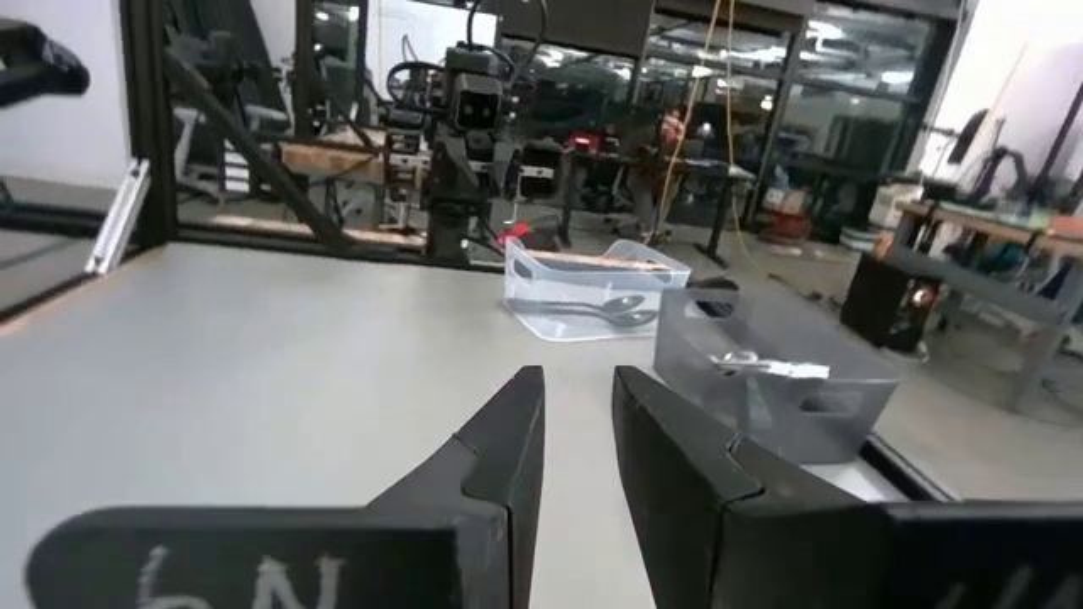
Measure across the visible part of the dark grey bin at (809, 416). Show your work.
Physical size ≈ 19.9 cm
Opposite edges: (661, 297), (871, 427)
Size in pixels = √((871 − 661)² + (427 − 297)²) = 247 px
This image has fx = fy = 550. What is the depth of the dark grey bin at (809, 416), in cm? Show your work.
Distance from the camera = focal length × physical size ÷ size in pixels = 550 × 19.9 ÷ 247 = 44.3 cm
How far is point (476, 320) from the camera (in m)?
0.57
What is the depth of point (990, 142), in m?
3.36
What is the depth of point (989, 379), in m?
2.75
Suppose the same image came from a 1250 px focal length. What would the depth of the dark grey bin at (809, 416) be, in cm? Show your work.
Distance from the camera = focal length × physical size ÷ size in pixels = 1250 × 19.9 ÷ 247 = 100.7 cm
